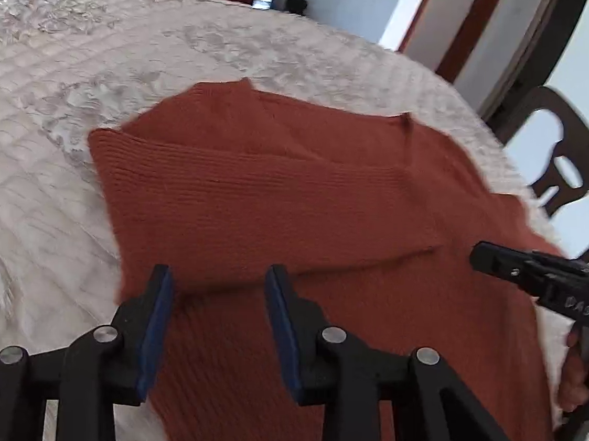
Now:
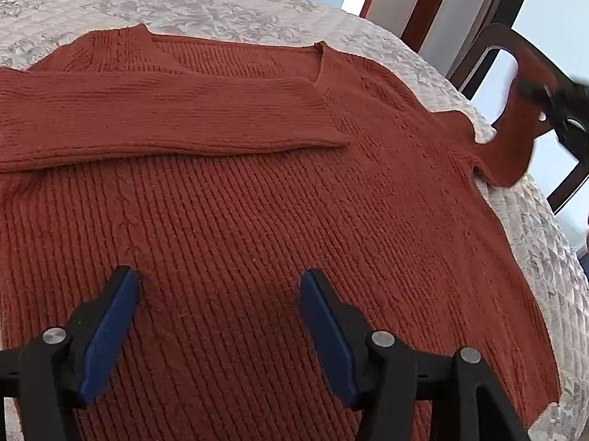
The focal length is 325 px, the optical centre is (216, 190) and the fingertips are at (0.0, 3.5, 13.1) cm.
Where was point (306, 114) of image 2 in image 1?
[410, 212]
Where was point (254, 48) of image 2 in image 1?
[354, 118]
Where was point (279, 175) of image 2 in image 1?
[398, 288]
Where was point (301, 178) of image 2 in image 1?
[413, 289]
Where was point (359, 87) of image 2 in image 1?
[442, 170]
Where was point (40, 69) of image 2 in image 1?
[151, 133]
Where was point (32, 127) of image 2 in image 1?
[166, 227]
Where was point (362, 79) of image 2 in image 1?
[444, 160]
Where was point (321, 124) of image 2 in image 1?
[424, 224]
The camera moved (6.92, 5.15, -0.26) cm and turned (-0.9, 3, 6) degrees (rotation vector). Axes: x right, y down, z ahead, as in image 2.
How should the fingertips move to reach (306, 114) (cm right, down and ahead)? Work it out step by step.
Match in image 1: (410, 212)
Lens distortion: too large to triangulate
Depth by eye ≈ 21.9 cm
Right of the camera ≈ 6.3 cm
Down from the camera ≈ -5.3 cm
From the fingertips = (right, down, depth) - fingertips = (6.3, -5.3, 21.9) - (0.0, 3.5, 13.1) = (6.3, -8.8, 8.8) cm
Would closing now pinch that exact spot? no
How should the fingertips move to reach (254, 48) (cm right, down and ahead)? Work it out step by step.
Match in image 1: (354, 118)
Lens distortion: too large to triangulate
Depth by eye ≈ 28.6 cm
Right of the camera ≈ 3.6 cm
Down from the camera ≈ -13.5 cm
From the fingertips = (right, down, depth) - fingertips = (3.6, -13.5, 28.6) - (0.0, 3.5, 13.1) = (3.6, -17.0, 15.5) cm
Would closing now pinch that exact spot? no
